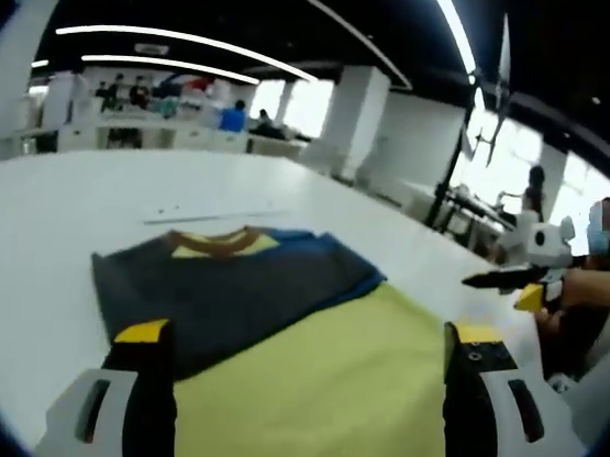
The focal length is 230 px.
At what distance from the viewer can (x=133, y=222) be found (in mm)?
268

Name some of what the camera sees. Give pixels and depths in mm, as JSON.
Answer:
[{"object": "folded dark shirt", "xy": [226, 283], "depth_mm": 217}, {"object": "yellow sheet", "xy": [320, 399], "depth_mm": 132}]

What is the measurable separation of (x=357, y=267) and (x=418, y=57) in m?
4.123

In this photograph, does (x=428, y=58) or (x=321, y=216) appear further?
(x=428, y=58)

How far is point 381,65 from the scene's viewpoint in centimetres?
340.1

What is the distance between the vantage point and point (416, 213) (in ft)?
6.755

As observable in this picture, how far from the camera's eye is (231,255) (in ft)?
0.854

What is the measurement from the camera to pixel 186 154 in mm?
735

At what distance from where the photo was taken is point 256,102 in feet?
18.515

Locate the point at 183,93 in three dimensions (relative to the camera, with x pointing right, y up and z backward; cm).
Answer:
(-293.5, 321.9, -435.7)

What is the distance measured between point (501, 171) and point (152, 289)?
4728 millimetres

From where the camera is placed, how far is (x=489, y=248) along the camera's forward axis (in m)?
1.633

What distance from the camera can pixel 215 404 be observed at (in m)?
0.107

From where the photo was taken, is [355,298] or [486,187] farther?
[486,187]

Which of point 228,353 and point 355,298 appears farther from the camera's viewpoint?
point 355,298

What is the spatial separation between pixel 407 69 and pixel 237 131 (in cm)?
337.9

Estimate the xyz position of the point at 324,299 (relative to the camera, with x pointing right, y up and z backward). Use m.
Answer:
(0.021, -0.074, -0.236)

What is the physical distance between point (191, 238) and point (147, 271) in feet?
0.250
